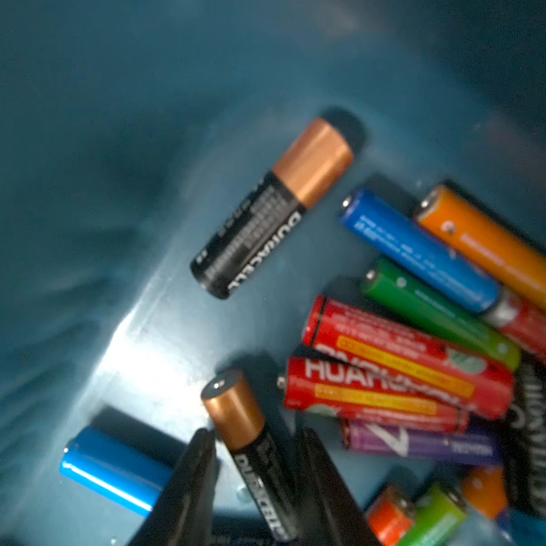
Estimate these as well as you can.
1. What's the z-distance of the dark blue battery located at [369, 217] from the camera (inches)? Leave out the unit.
2.9
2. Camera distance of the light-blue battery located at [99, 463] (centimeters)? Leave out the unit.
9.8
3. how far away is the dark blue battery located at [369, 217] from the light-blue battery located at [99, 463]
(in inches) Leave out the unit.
4.2
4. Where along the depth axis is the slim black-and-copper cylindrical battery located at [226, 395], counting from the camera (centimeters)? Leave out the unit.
8.4
